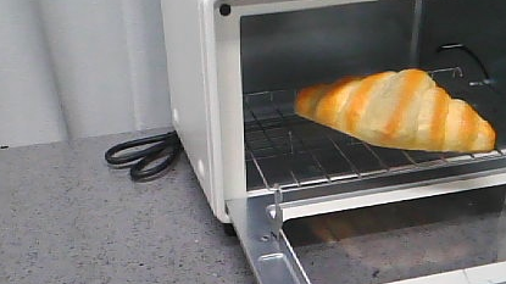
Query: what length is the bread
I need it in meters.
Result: In real life, the bread is about 0.139 metres long.
